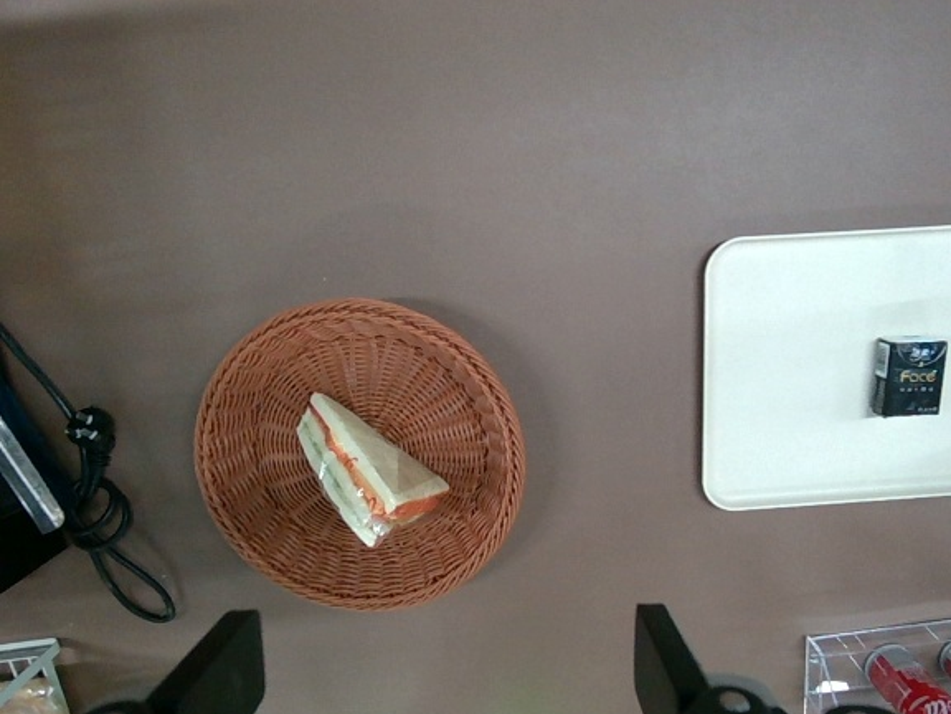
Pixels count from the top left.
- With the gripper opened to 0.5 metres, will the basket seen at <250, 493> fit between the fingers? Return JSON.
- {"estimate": true}
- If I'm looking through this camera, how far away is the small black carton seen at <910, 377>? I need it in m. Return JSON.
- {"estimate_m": 0.585}
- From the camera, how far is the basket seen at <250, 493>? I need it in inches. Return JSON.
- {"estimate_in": 23.6}
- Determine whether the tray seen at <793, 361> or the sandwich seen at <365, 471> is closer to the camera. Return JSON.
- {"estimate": "sandwich"}
